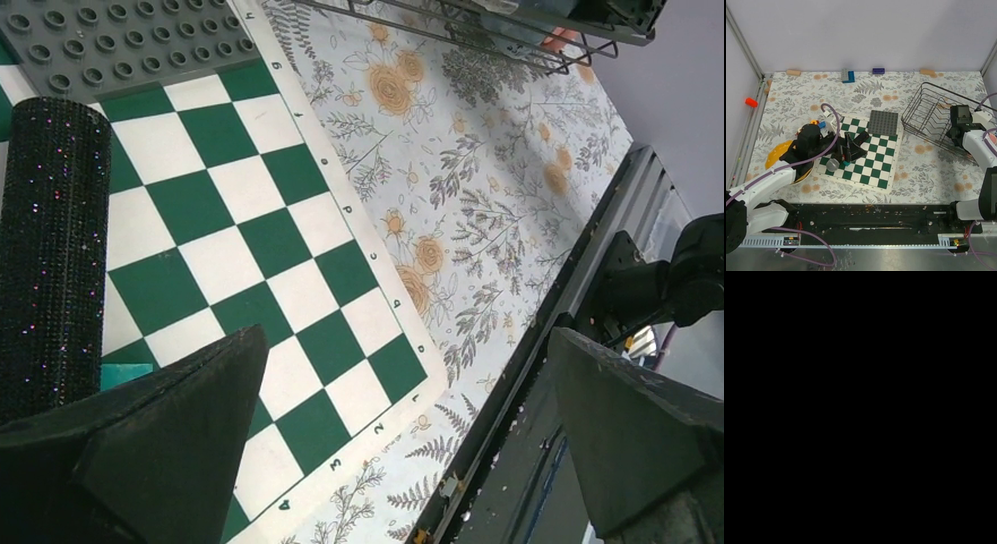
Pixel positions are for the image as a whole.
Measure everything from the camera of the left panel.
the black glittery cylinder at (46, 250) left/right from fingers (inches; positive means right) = -5.8
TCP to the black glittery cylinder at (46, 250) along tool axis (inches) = 2.1
